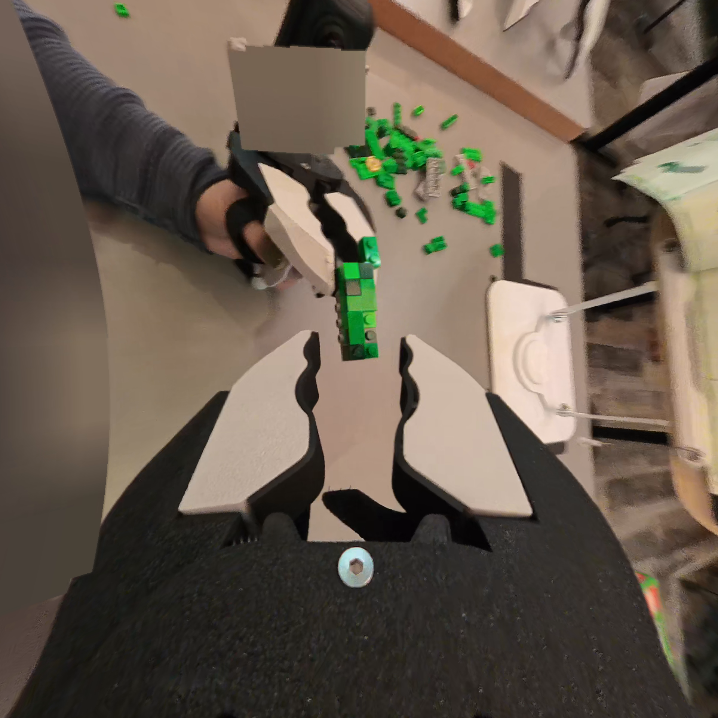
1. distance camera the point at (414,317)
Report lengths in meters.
0.353 meters.
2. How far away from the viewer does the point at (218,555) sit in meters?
0.051 meters.
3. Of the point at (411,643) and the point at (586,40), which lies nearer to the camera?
The point at (411,643).
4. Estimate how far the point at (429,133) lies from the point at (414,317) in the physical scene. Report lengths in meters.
0.247 meters.
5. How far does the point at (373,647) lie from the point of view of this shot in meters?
0.041 meters.
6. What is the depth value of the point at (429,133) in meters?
0.390 meters.
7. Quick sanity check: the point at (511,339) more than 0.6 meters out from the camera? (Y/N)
N.
